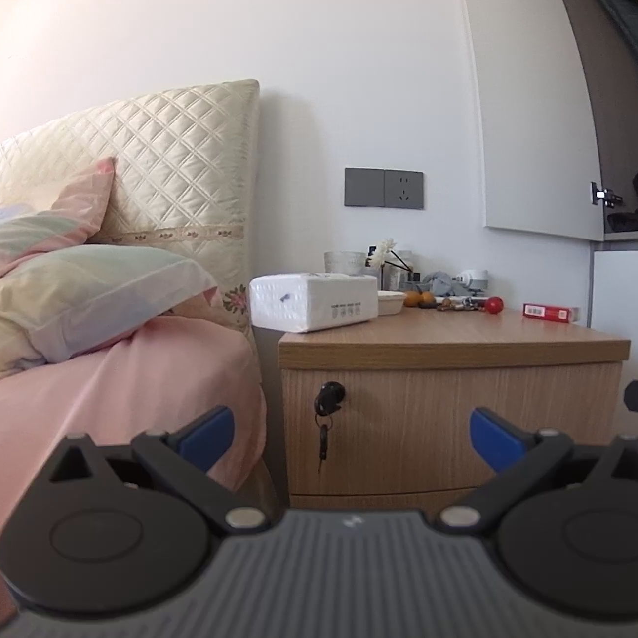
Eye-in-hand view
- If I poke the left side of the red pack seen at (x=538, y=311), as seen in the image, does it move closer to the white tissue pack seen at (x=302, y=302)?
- no
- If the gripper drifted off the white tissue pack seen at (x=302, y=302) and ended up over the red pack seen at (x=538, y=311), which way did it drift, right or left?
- right
